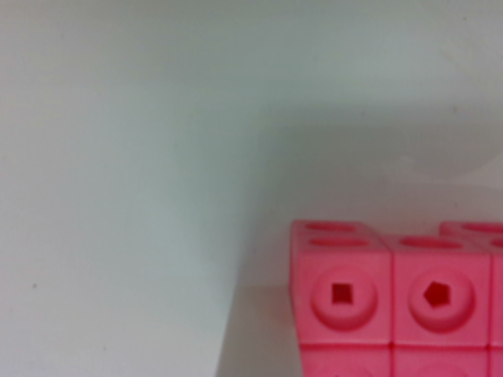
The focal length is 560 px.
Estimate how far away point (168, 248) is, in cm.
15.0
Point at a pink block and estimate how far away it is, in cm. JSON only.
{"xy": [441, 272], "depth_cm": 11.2}
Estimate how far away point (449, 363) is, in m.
0.11
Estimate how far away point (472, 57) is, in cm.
14.9
